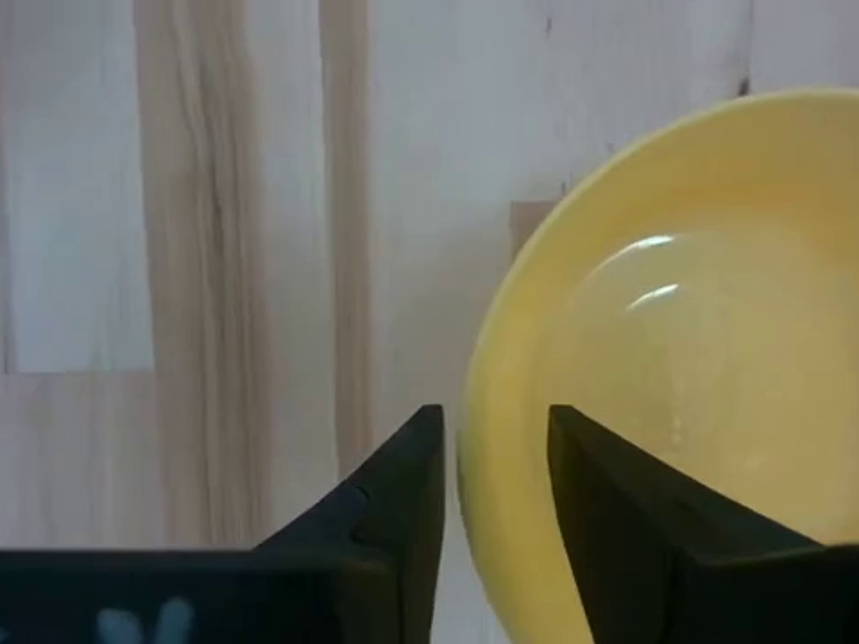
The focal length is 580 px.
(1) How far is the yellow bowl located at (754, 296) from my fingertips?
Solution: 7.2 cm.
